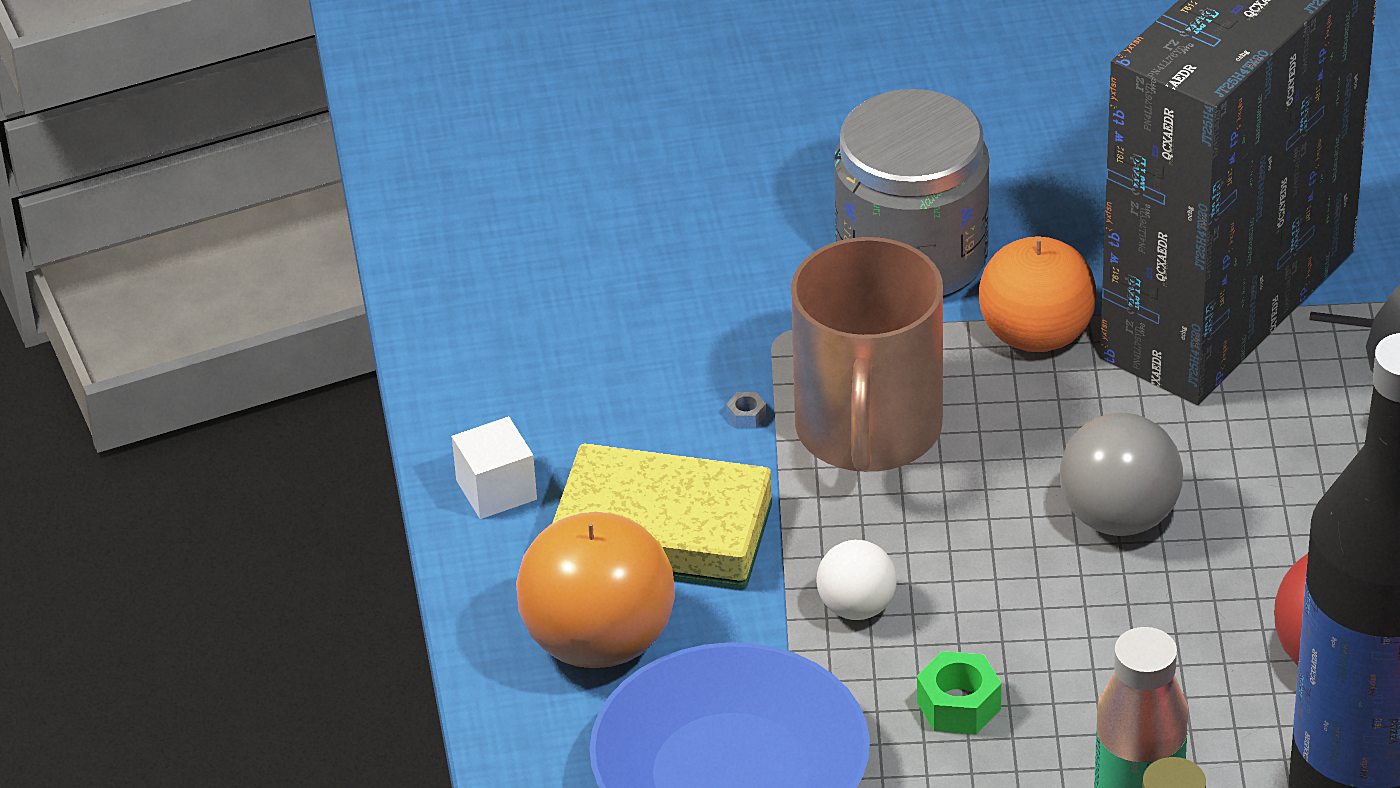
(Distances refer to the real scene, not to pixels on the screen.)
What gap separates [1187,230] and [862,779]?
1.178ft

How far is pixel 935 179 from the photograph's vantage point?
243.2 cm

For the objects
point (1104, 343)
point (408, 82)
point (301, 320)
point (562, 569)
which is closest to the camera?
point (562, 569)

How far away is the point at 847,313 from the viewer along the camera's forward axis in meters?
2.416

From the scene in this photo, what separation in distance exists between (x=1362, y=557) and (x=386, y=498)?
1662 millimetres

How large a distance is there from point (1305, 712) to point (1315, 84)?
0.393m

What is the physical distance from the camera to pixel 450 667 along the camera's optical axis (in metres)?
2.297

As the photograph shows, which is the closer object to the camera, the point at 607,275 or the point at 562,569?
the point at 562,569

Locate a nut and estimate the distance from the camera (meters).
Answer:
(959, 677), 2.263 meters

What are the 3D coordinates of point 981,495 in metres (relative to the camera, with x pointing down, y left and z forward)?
(0.056, -0.155, 2.374)

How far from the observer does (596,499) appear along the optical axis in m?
2.346

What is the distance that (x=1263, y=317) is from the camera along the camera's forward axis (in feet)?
8.013

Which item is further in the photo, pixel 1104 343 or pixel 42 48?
pixel 42 48

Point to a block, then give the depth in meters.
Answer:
[494,467], 2.358 meters

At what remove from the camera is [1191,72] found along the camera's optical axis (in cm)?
229.2

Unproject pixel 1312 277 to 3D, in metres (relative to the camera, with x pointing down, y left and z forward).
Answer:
(-0.067, -0.352, 2.476)

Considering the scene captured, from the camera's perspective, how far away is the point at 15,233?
12.076ft

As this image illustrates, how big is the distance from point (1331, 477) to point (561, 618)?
44.6 centimetres

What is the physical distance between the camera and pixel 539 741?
225.6 cm
